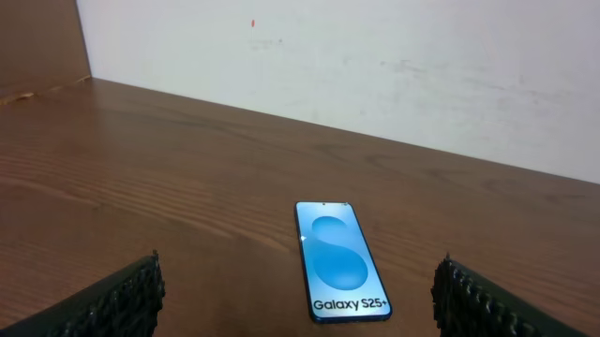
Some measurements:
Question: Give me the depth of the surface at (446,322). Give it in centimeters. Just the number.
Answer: 9.4

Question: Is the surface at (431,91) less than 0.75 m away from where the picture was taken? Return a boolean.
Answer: true

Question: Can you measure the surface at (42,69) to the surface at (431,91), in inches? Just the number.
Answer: 27.6

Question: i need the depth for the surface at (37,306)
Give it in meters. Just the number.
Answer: 0.233

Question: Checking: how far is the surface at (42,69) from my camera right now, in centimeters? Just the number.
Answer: 54.1

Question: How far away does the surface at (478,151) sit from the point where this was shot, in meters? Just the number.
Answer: 0.593

